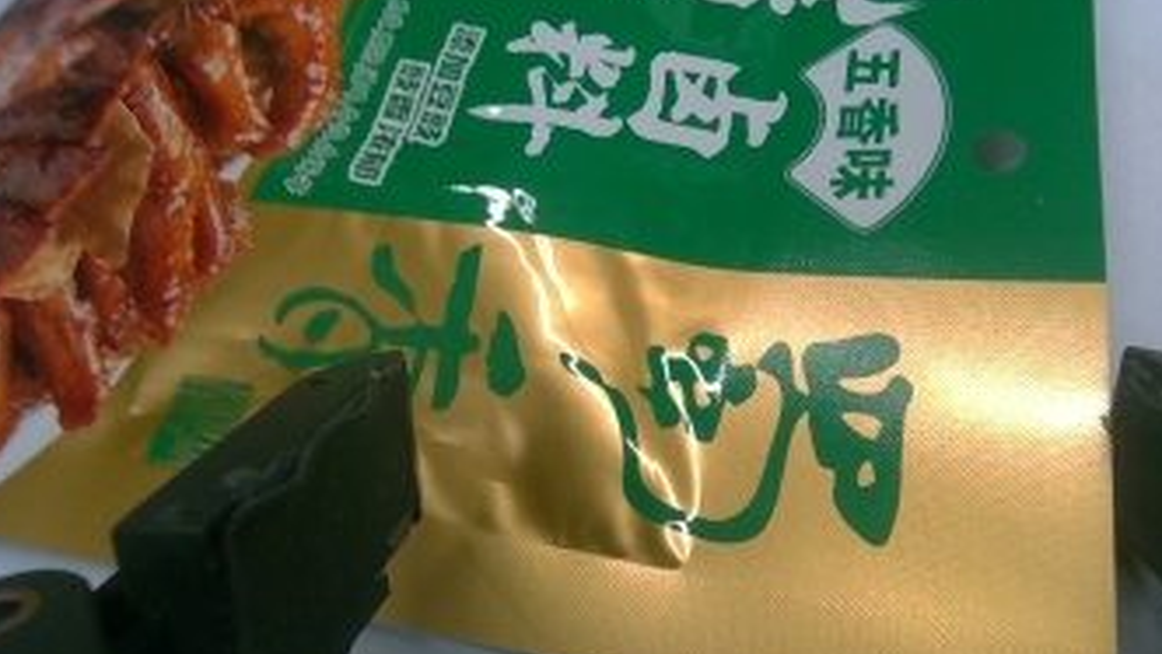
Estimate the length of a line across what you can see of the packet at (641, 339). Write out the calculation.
True size ≈ 13.9 cm
Edge pixels: (176, 339), (1107, 339)
Apparent size = 1107 - 176 = 931 px
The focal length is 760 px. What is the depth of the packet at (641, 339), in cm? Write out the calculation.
Depth = focal length × true size / apparent size = 760 × 13.9 / 931 = 11.3 cm
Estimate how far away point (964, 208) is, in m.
0.114
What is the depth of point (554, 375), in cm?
11.0
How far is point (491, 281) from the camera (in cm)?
11.7
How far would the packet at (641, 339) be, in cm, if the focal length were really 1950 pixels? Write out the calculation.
Depth = focal length × true size / apparent size = 1950 × 13.9 / 931 = 29.1 cm
